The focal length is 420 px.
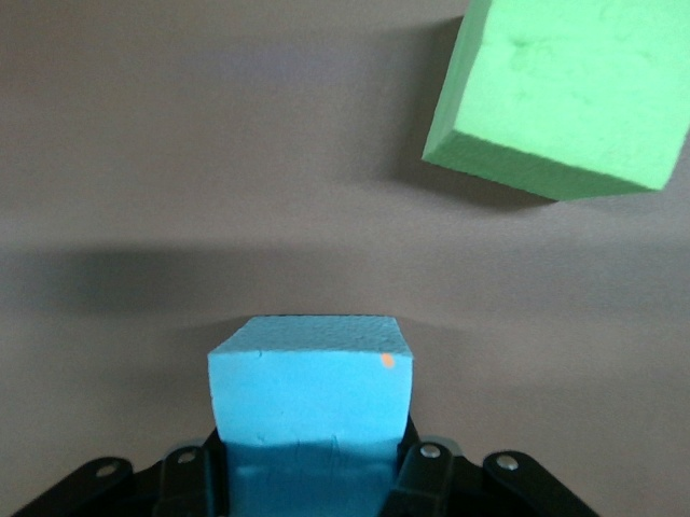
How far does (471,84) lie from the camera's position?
0.111 m

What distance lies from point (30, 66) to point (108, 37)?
1.41 inches

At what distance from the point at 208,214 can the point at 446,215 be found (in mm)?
100

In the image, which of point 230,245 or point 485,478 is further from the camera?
point 230,245

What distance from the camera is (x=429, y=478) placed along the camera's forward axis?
0.101m

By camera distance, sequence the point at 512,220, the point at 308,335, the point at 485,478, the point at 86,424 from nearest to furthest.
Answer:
the point at 485,478, the point at 308,335, the point at 512,220, the point at 86,424

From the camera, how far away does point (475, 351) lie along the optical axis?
0.584 feet

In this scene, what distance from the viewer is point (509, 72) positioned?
0.110m

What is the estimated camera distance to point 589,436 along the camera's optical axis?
0.590 feet

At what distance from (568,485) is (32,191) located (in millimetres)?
268

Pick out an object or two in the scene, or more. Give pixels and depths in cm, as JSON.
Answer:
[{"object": "green block", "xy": [562, 97], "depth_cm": 11.0}, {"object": "light blue block", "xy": [313, 394], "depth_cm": 11.6}]

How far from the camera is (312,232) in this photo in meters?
0.175

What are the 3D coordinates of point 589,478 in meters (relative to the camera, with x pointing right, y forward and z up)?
(0.106, 0.182, -0.096)

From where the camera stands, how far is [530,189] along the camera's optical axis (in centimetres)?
15.9

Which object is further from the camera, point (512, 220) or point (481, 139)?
point (512, 220)

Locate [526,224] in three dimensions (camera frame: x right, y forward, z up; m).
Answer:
(0.073, 0.170, 0.015)

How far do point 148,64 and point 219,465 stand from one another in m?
0.156

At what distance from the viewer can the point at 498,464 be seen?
0.107 metres
